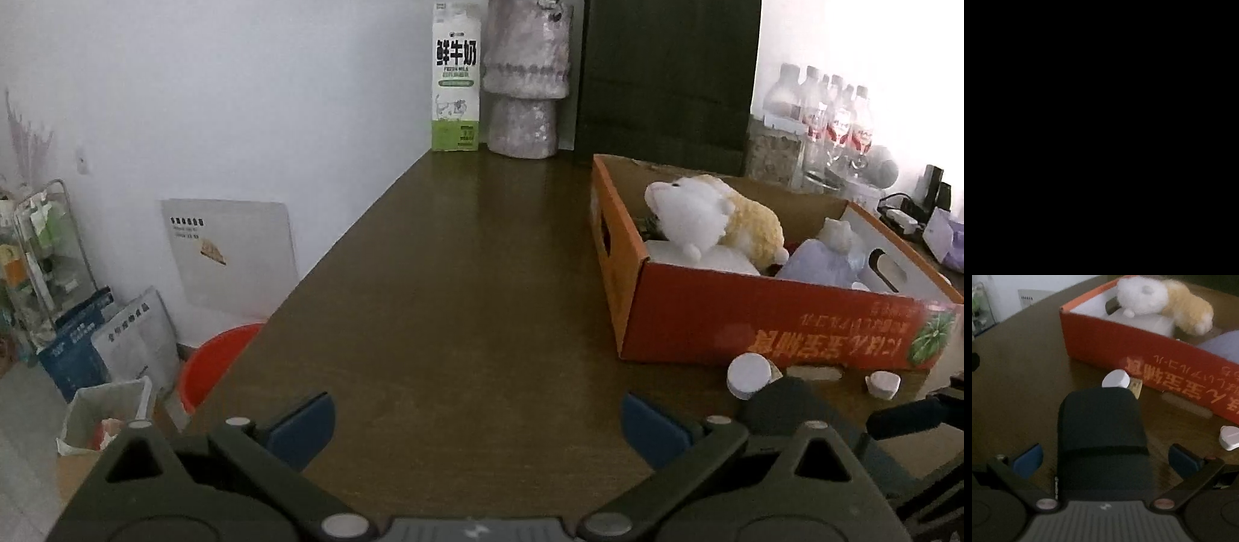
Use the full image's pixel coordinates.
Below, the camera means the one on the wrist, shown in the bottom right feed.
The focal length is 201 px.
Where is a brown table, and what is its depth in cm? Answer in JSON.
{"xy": [1004, 378], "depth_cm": 25.1}
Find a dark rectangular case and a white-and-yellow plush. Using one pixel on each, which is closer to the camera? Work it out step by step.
Dark rectangular case: pixel (1103, 435), depth ≈ 13.2 cm
White-and-yellow plush: pixel (1160, 303), depth ≈ 23.3 cm
Comparison: 13.2 < 23.3
Closer: dark rectangular case
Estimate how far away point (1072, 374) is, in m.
0.246
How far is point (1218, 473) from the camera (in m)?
0.072
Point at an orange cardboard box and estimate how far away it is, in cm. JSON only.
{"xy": [1186, 376], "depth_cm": 17.7}
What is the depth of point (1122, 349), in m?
0.200
